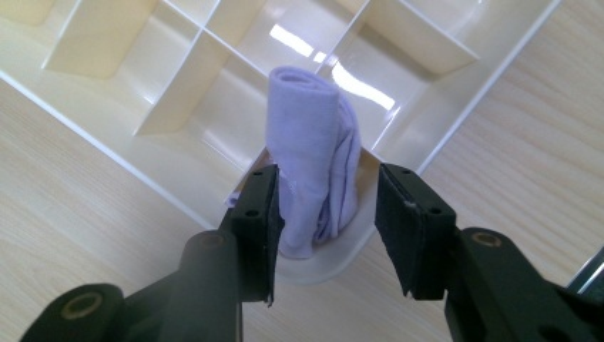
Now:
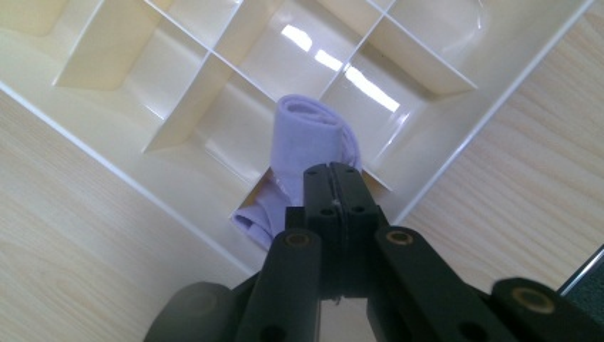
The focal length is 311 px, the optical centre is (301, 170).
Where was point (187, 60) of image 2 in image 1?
[181, 47]
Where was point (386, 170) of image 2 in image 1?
[387, 153]
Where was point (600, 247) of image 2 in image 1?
out of view
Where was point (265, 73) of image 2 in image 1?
[261, 58]
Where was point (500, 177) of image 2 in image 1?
[506, 160]
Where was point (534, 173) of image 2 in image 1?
[542, 154]
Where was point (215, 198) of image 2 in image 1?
[210, 183]
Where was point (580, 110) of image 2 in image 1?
[587, 88]
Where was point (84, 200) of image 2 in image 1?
[78, 193]
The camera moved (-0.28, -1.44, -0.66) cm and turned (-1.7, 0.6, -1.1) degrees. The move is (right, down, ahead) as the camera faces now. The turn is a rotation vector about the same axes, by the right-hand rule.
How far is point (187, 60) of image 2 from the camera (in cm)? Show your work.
Same point in image 1: (181, 47)
Lens distortion: small
Corrected for the turn = (181, 47) rotated by (1.7, -0.6, 1.1) degrees = (178, 33)
Disparity in y = 33 - 60 = -27 px
Pixels from centre = 33 - 170 = -137 px
Depth = (focal length × move down - pixels from centre × move ahead) / disparity = (311 × (-1.44) - (-137) × (-0.66)) / (-27) = (-447.84 - 90.42) / (-27) = -538.26 / (-27) = 19.9 cm
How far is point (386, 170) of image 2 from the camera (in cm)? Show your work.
Same point in image 1: (387, 153)
Lens distortion: small
Corrected for the turn = (387, 153) rotated by (1.7, -0.6, 1.1) degrees = (384, 145)
Disparity in y = 145 - 170 = -25 px
Pixels from centre = 145 - 170 = -25 px
Depth = (focal length × move down - pixels from centre × move ahead) / disparity = (311 × (-1.44) - (-25) × (-0.66)) / (-25) = (-447.84 - 16.5) / (-25) = -464.34 / (-25) = 18.6 cm
